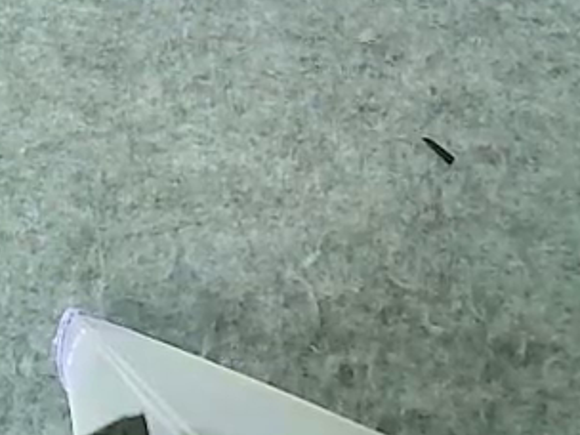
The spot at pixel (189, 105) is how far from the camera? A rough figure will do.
275 mm
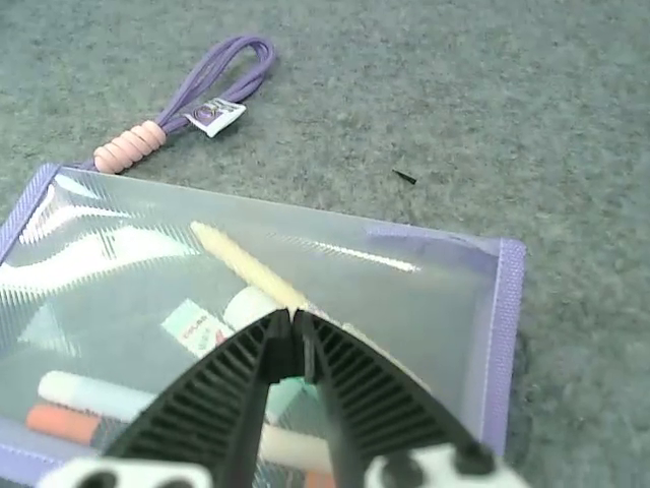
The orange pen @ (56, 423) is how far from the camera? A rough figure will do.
153 mm
